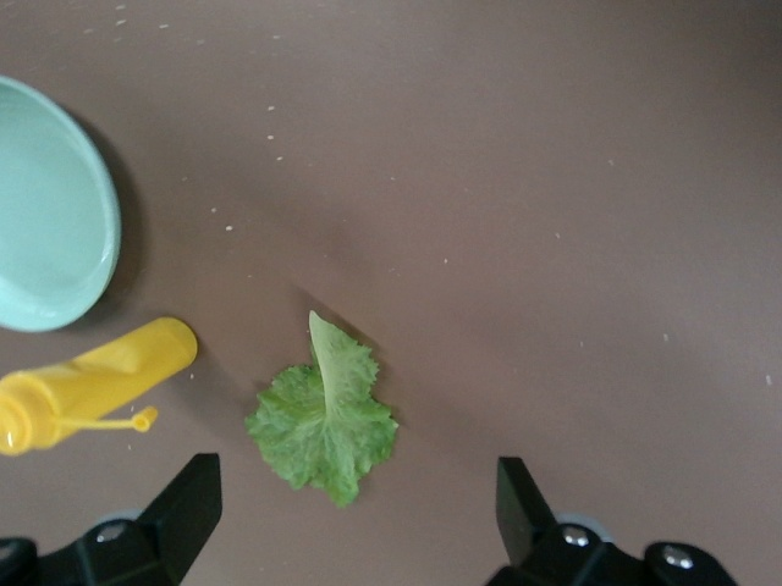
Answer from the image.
Please say whether the yellow squeeze bottle appears left or right of the leaf in the photo.
(A) left (B) right
Answer: (A) left
Is the leaf at a larger or smaller distance from the camera than the yellow squeeze bottle? Pick farther or closer.
(A) farther (B) closer
Answer: (A) farther
